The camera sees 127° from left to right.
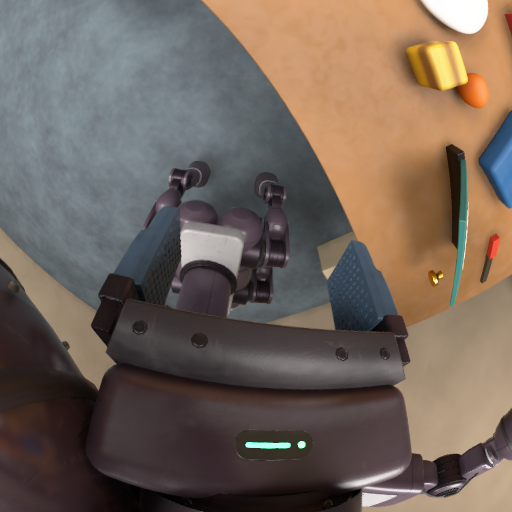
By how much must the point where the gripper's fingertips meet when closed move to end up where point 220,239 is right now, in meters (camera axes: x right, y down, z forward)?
(-0.102, -0.041, 0.502)

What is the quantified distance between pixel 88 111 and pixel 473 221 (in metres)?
1.600

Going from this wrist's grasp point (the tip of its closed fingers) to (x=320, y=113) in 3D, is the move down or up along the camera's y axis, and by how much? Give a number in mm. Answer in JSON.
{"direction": "up", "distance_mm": 185}

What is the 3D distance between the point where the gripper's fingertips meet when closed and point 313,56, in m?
0.262

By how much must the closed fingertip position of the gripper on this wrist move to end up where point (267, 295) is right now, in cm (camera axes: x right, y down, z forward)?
(4.2, 16.1, 77.4)

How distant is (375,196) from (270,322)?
1.873m

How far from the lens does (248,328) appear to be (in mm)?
65

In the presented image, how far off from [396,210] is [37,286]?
115.39 inches

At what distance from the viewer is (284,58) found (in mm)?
210

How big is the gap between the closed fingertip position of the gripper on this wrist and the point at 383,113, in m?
0.284

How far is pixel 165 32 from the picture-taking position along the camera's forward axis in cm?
60.1

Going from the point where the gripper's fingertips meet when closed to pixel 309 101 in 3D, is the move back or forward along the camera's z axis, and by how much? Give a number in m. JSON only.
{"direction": "forward", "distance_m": 0.117}

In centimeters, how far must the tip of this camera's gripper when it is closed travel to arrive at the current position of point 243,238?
52.8

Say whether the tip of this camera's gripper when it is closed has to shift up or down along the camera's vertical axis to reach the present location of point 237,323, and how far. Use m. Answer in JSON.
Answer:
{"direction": "down", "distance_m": 0.024}

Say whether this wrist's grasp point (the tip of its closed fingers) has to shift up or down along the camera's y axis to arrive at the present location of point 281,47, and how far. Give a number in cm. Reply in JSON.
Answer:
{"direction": "up", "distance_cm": 25.0}

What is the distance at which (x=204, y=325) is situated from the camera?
0.208 feet

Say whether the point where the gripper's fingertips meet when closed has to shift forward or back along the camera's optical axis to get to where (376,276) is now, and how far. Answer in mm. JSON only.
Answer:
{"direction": "back", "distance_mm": 28}

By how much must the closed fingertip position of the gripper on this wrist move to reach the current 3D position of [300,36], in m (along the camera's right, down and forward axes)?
(0.050, -0.262, 0.055)

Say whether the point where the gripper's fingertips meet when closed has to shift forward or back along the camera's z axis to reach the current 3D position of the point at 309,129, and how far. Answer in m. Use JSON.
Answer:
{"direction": "forward", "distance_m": 0.145}

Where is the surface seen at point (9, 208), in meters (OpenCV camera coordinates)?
(-2.276, -0.439, 1.215)
